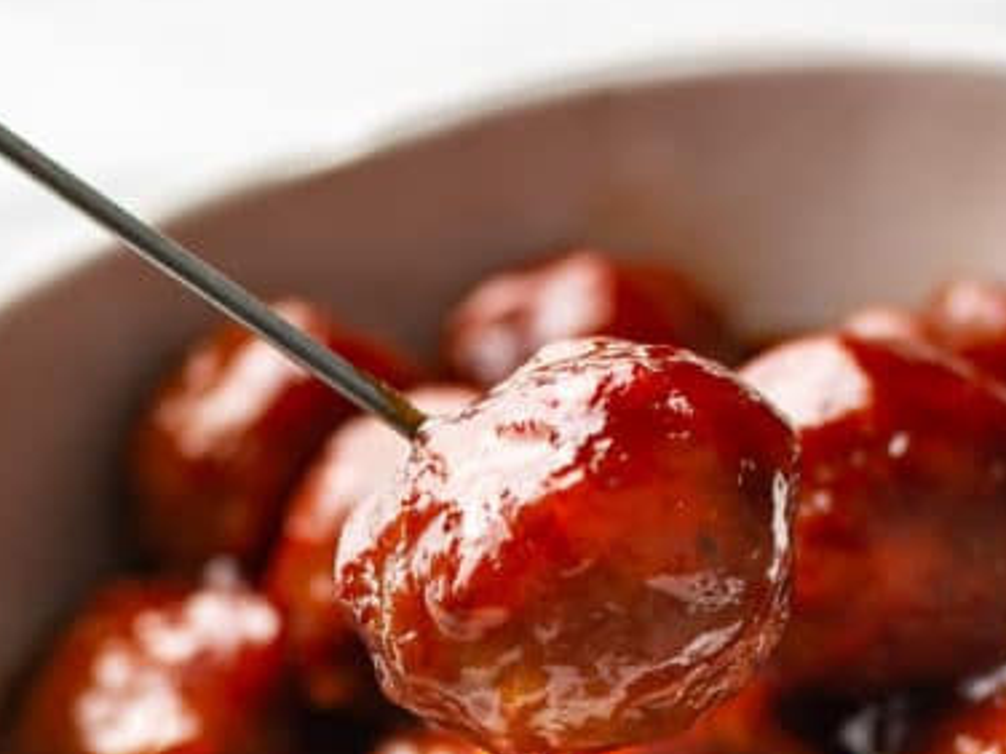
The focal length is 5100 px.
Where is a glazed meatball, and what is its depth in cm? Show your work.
Location: (576, 552)
Opposite edges: (375, 664), (793, 437)
Size in pixels = √((793 − 375)² + (664 − 437)²) = 476 px
Physical size ≈ 3.1 cm
Distance = focal length × physical size / size in pixels = 5100 × 3.1 / 476 = 33.2 cm
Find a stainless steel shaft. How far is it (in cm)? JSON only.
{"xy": [145, 241], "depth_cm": 33.9}
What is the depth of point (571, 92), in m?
0.435
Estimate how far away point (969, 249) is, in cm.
44.1
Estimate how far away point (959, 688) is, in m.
0.378
